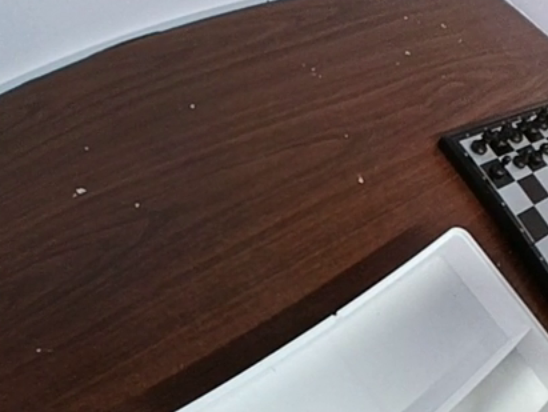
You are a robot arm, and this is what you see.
Prompt: From the camera, how far is the surface at (54, 283) in cm?
Response: 32.1 centimetres.

Prompt: What's the depth of the surface at (271, 255) in this frame in cm?
Response: The depth is 35.7 centimetres.

Prompt: Tell which is farther away: the surface at (7, 135) or the surface at (247, 283).
Response: It would be the surface at (7, 135).

Prompt: Camera-to-surface at (475, 220) range in cm?
Response: 39.9 centimetres or so.

Prompt: Along the viewing direction, how far away is the surface at (286, 394) in cm?
Response: 29.6 centimetres from the camera.

Prompt: Depth reading at the surface at (534, 207) in cm?
Response: Around 39.7 centimetres.

